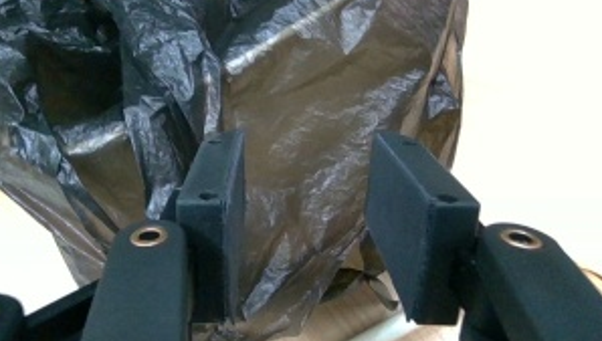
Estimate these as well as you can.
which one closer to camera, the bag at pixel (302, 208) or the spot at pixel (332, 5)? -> The spot at pixel (332, 5)
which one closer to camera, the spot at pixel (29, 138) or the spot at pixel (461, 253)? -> The spot at pixel (461, 253)
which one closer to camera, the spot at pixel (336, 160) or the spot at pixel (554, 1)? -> The spot at pixel (336, 160)
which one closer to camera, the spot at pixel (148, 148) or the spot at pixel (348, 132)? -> The spot at pixel (148, 148)
